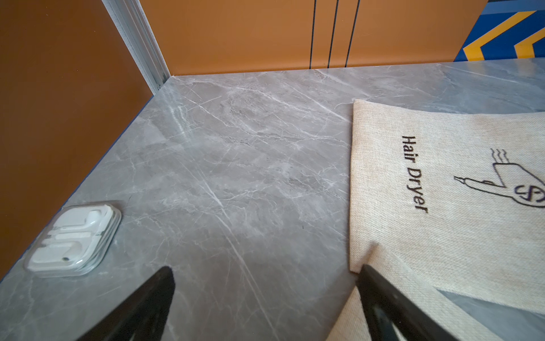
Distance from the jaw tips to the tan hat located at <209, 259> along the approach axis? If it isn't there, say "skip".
skip
